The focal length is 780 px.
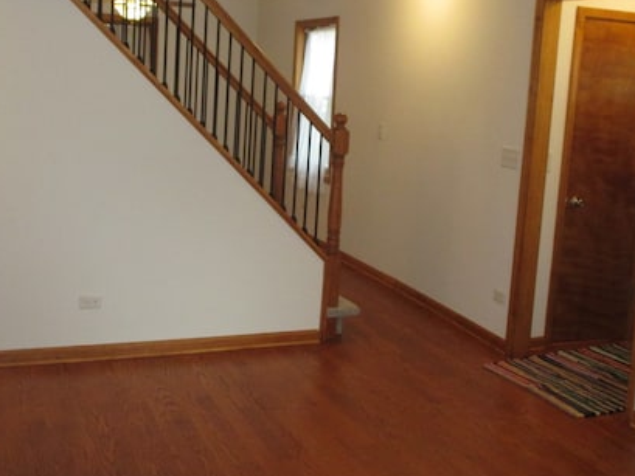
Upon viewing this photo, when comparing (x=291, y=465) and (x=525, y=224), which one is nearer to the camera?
(x=291, y=465)

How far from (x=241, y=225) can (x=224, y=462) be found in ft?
5.36

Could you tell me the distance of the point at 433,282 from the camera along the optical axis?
5614 mm

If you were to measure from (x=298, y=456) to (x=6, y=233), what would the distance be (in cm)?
198

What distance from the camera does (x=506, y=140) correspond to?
4824 mm

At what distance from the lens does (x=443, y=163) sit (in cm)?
546

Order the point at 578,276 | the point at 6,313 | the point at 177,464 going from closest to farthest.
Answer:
the point at 177,464 → the point at 6,313 → the point at 578,276

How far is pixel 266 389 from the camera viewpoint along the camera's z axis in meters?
4.12

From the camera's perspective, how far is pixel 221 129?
736 centimetres

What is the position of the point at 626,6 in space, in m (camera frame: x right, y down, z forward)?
(1.95, -1.46, 4.92)

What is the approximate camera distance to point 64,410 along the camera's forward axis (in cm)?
370

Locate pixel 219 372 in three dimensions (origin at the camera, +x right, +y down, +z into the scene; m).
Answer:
(-0.54, 0.74, 4.32)

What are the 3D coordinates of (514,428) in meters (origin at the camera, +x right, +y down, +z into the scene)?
(0.95, 0.92, 3.88)

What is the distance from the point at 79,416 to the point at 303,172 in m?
4.29

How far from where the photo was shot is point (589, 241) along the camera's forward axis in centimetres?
507

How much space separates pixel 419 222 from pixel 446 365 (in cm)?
139

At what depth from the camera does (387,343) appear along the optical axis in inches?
196

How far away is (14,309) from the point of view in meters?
4.18

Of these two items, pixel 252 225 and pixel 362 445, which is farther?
pixel 252 225

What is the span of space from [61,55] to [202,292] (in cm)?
156

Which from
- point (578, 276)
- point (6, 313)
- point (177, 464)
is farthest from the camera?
point (578, 276)

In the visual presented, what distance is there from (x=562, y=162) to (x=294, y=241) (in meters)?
1.74

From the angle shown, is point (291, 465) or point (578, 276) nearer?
point (291, 465)
